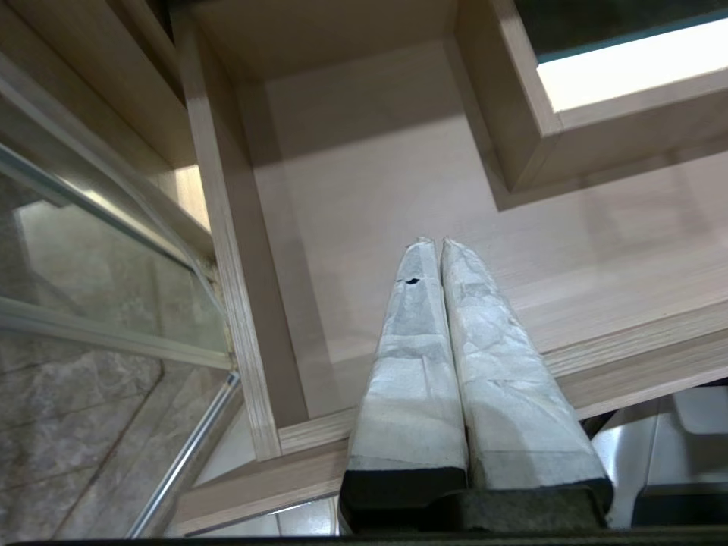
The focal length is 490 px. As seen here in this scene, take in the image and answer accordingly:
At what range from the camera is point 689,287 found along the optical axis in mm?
457

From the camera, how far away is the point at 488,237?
0.481 metres

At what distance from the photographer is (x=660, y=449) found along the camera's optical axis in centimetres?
43.9

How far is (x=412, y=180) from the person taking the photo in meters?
0.500

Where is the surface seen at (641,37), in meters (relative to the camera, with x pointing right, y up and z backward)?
(0.330, 0.281, -0.568)

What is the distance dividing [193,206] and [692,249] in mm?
544

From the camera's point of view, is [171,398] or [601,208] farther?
[171,398]

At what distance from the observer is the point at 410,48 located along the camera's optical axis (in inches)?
21.14

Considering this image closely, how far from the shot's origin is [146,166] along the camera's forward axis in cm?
50.4

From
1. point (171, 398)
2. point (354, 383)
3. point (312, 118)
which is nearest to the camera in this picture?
point (354, 383)

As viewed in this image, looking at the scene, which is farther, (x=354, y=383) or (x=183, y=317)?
(x=183, y=317)

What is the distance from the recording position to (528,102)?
0.390 meters

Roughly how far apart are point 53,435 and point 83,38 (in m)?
0.545

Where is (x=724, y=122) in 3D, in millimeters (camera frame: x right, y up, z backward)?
(346, 145, -451)

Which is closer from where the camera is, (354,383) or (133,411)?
(354,383)

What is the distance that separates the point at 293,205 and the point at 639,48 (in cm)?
44.7

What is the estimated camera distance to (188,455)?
660 mm

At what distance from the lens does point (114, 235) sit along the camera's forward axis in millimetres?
474

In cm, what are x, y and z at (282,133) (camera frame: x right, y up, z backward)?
(-8.4, 14.4, -52.0)

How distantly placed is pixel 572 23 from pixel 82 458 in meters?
0.839

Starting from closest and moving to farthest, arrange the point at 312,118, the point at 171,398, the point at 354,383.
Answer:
the point at 354,383 → the point at 312,118 → the point at 171,398

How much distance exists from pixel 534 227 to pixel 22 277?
1.386 ft

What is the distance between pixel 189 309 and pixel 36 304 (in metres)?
0.259
